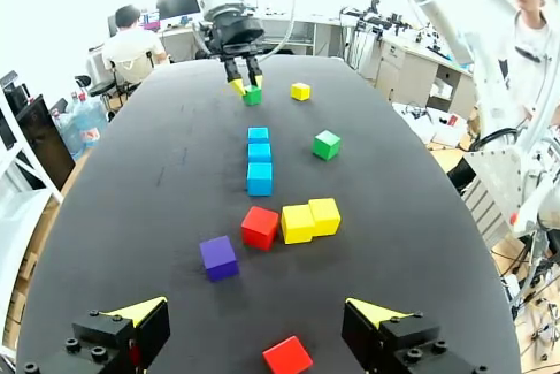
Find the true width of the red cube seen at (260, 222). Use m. 0.035 m
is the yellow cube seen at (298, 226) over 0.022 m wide yes
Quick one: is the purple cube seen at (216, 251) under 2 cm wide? no
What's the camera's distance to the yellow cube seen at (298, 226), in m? 0.246 m
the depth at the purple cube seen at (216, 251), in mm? 230 mm
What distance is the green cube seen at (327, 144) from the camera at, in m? 0.336 m
